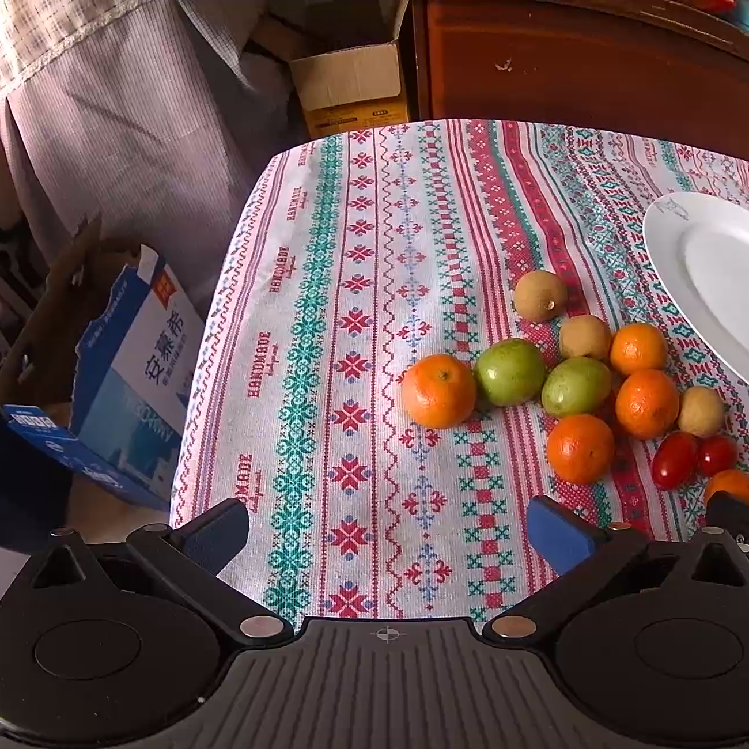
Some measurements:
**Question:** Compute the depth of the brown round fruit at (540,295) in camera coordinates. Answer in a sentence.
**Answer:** The distance from the camera to the brown round fruit at (540,295) is 21 centimeters.

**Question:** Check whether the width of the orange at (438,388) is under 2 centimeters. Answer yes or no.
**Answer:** No

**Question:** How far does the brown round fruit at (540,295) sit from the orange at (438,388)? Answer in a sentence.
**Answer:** The brown round fruit at (540,295) lies at a distance from the orange at (438,388) of about 8 centimeters.

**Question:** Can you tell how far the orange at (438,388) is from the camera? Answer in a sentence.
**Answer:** Seen from the camera, the orange at (438,388) lies at a depth of 18 centimeters.

